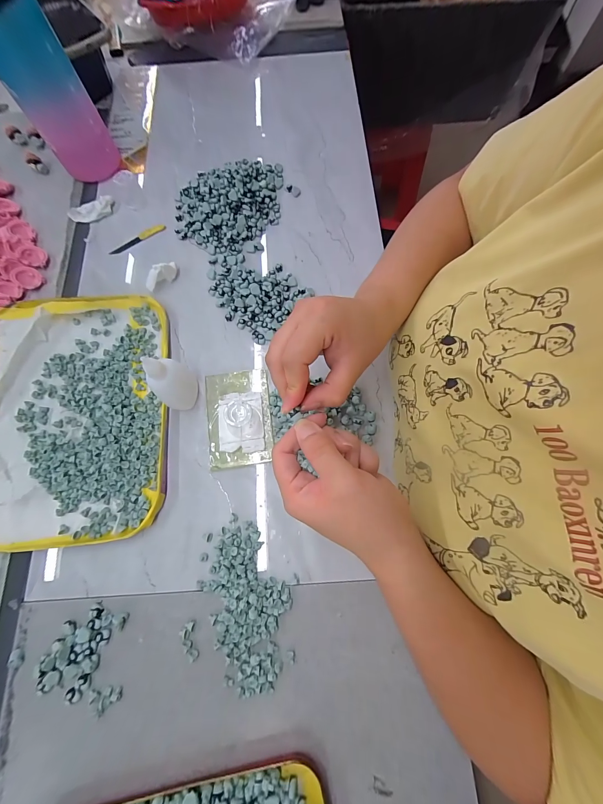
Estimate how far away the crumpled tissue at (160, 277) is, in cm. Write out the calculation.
Endpoints: (145, 286), (178, 268)
Actual size ≈ 4.6 cm
Size in pixels = √((178 - 145)² + (286 - 268)²) = 38 px
Focal length ≈ 300 px
Distance from the camera = focal length × actual size / size in pixels = 300 × 4.6 / 38 = 36.3 cm
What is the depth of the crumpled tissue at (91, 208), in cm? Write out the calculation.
Endpoints: (71, 220), (114, 202)
Actual size ≈ 6.6 cm
Size in pixels = √((114 - 71)² + (220 - 202)²) = 47 px
Distance from the camera = focal length × actual size / size in pixels = 300 × 6.6 / 47 = 42.1 cm
